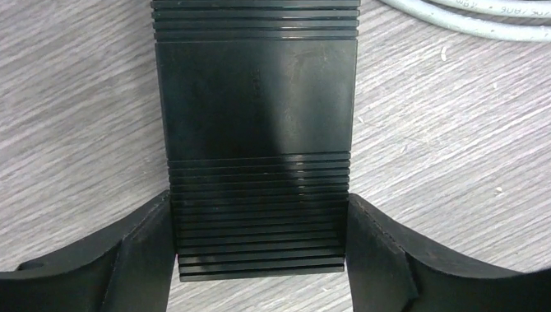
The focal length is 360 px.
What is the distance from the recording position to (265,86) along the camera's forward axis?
0.12 metres

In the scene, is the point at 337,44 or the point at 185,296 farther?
the point at 185,296

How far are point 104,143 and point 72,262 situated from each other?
8.4 cm

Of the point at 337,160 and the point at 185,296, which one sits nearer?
the point at 337,160

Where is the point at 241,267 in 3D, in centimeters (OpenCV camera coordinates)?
(-1.3, 4.2, 13.4)

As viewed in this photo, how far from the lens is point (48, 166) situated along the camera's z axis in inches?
5.73

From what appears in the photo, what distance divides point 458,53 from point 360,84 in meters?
0.04

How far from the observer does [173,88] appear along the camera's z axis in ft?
0.37

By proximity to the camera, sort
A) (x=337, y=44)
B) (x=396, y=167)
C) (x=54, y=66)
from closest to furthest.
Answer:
(x=337, y=44), (x=54, y=66), (x=396, y=167)

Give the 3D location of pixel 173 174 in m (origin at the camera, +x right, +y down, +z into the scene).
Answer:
(-0.035, 0.006, 0.122)

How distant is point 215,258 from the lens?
13.2 cm

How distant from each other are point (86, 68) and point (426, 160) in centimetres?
14.9

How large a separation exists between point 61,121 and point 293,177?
0.10m

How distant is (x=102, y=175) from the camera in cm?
14.9

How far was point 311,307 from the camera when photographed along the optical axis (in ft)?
0.58

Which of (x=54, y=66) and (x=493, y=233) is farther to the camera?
(x=493, y=233)

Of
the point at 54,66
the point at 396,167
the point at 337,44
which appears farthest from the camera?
the point at 396,167

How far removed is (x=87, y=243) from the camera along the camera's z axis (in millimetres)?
89

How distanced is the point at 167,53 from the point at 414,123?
0.350 ft

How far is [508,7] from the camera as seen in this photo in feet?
0.46

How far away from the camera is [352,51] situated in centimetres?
11.6

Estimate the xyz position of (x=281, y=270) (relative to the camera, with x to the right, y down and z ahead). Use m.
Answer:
(0.002, 0.044, 0.138)

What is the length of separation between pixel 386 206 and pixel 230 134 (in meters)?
0.09
